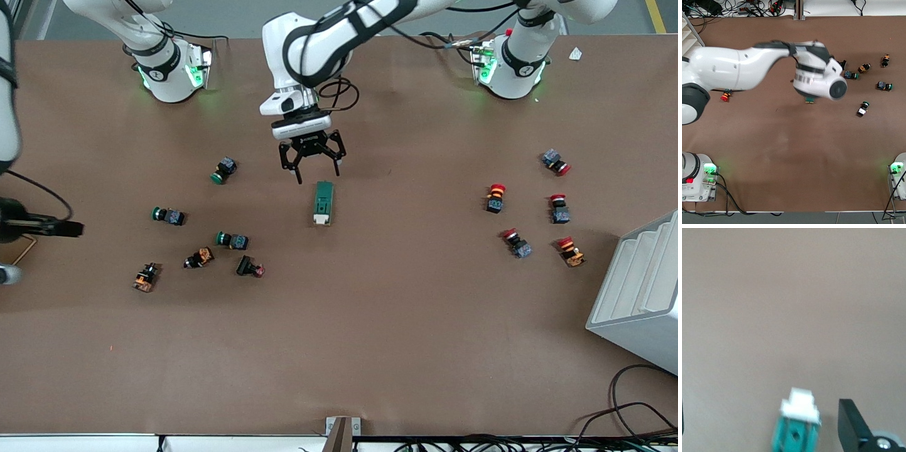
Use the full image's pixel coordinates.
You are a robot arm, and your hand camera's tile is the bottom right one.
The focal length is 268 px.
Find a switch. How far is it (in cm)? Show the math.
Location: (796, 443)
Edge pixels: (774, 430), (817, 438)
Apparent size = √((817 − 774)² + (438 − 430)²) = 44 px
Actual size ≈ 4.4 cm
Distance from the camera = focal length × actual size / apparent size = 268 × 4.4 / 44 = 26.8 cm
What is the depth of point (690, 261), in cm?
50.0
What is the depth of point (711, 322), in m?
0.417
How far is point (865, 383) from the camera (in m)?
0.333
